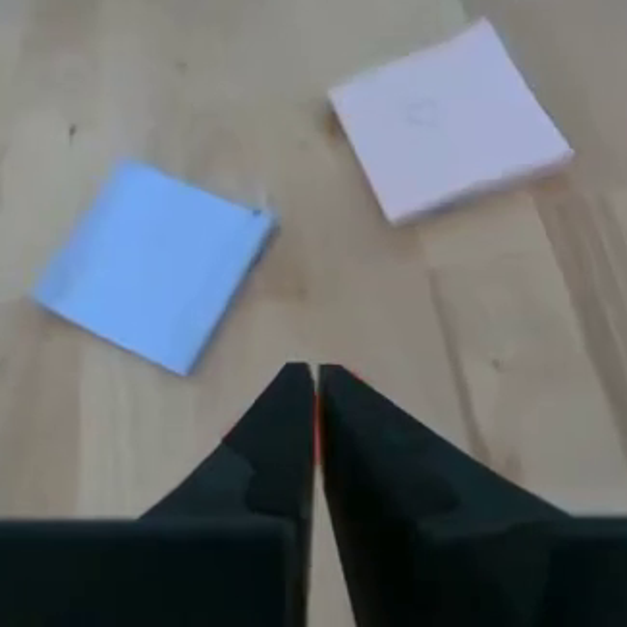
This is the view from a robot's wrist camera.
Query: If the image were wrongly displayed as its mirror image, which way would one look from the blue notepad at (149, 267) to find the pink notepad at (450, 128), right or left? Return JSON.
Result: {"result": "left"}
Query: With pixel columns counted from the left edge, is the pink notepad at (450, 128)'s column minus the centre column negative or positive? Return JSON.
Result: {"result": "positive"}
Query: If someone looks at a mirrored copy of this photo, which side, right or left, should they search for the blue notepad at (149, 267)? Return JSON.
Result: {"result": "right"}
